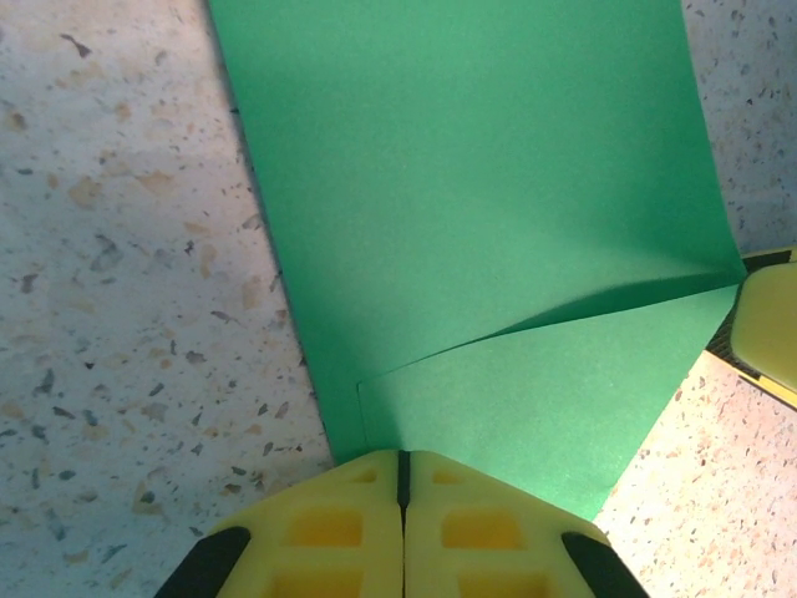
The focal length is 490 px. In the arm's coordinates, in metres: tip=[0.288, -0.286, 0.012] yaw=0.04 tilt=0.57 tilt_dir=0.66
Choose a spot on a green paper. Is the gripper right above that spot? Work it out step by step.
Green paper: at (482, 168)
Going straight down, the gripper lands at: (401, 472)
Error right in the image ≈ 0.017 m
Error up in the image ≈ 0.058 m
Image right, in the arm's axes = (cos(yaw), sin(yaw)) = (cos(0.04), sin(0.04)) = (0.999, 0.040)
Image up, in the arm's axes = (-sin(yaw), cos(yaw)) = (-0.040, 0.999)
Move = error right × image right + error up × image up = 0.017 × (0.999, 0.040) + 0.058 × (-0.040, 0.999) = (0.015, 0.059) m
Goal = tip + move = (0.288, -0.286) + (0.015, 0.059) = (0.303, -0.227) m
Distance to move = √(0.015² + 0.059²) = 0.061 m
Lined up (within 0.02 m)? 0.061 ≥ 0.02, so no
